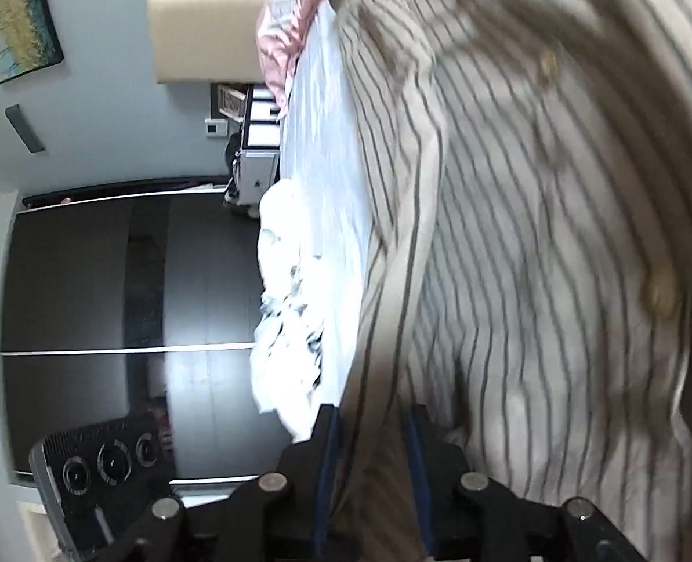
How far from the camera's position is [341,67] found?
1.345ft

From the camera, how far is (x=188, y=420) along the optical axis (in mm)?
1585

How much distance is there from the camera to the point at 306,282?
0.494 metres

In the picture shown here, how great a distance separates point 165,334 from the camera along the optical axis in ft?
5.495

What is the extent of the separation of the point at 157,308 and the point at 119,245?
0.458 metres

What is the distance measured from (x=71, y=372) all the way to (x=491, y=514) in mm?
2155

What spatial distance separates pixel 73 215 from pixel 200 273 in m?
0.999

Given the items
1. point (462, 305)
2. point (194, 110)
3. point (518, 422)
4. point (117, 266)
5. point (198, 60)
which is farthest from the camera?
point (117, 266)

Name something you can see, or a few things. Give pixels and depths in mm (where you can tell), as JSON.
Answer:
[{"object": "painting", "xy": [7, 4]}, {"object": "dark wardrobe", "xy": [125, 300], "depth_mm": 1675}]

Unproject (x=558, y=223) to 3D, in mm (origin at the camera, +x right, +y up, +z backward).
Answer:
(73, 22, -110)

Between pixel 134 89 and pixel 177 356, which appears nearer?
pixel 134 89

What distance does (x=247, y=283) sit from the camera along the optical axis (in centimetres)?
182.2

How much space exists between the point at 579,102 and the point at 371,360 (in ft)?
0.397

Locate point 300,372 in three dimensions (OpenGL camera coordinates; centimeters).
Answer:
(-6.9, -13.5, -52.4)

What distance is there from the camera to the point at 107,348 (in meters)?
1.589

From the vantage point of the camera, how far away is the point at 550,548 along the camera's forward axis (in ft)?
0.172

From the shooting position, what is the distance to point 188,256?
180.2 centimetres

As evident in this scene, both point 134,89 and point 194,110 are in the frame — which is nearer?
point 134,89
